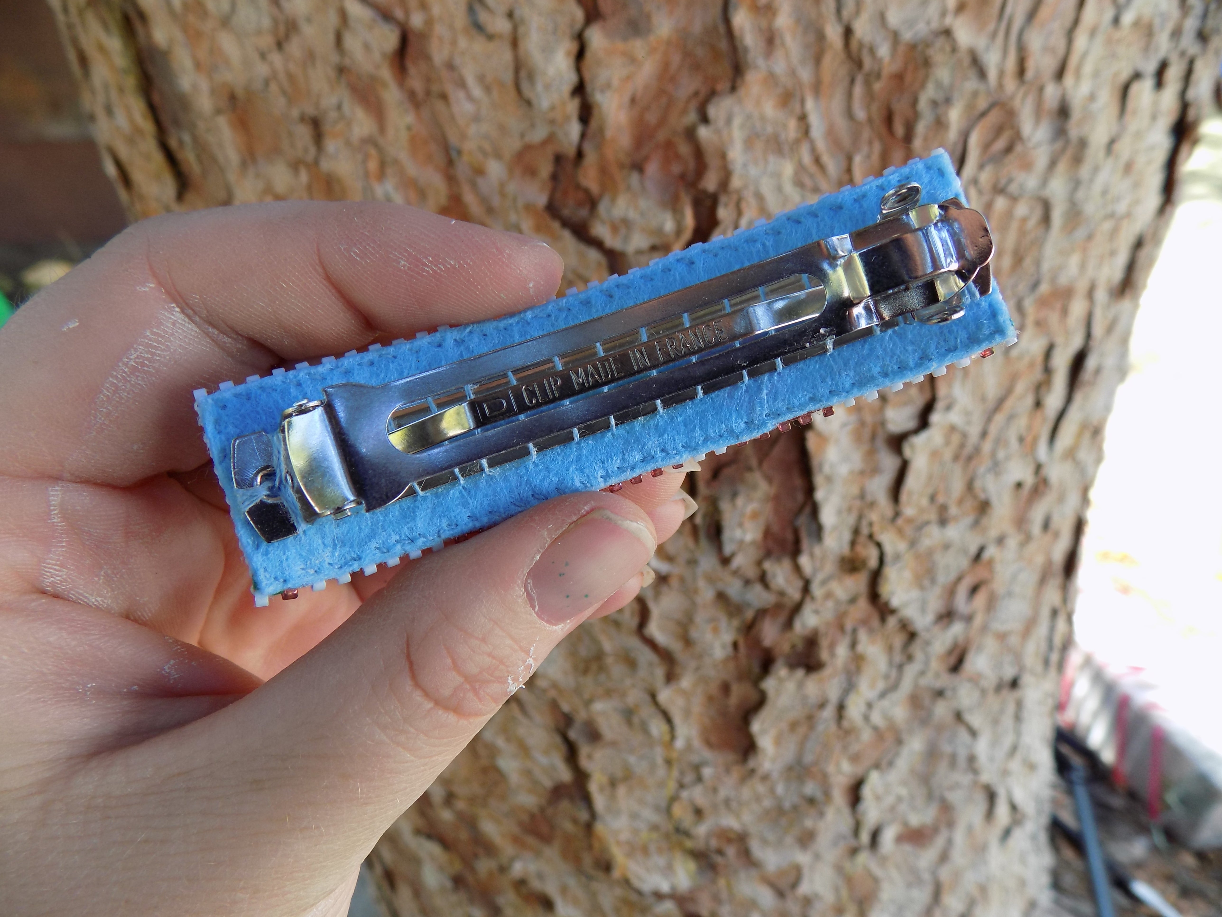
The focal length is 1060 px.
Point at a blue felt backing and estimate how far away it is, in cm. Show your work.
Location: (611, 444)
Edge pixels: (232, 511), (996, 291)
Size in the image = √((996 − 232)² + (511 − 291)²) = 795 px
Physical size ≈ 8.0 cm
Distance = focal length × physical size ÷ size in the image = 1060 × 8.0 ÷ 795 = 10.7 cm
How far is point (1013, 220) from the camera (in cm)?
12.6
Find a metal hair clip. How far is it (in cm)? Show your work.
Location: (610, 367)
Edge pixels: (237, 489), (989, 239)
Size in the image = √((989 − 237)² + (489 − 239)²) = 792 px
Physical size ≈ 7.7 cm
Distance = focal length × physical size ÷ size in the image = 1060 × 7.7 ÷ 792 = 10.3 cm
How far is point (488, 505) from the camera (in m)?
0.11
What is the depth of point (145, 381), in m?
0.11
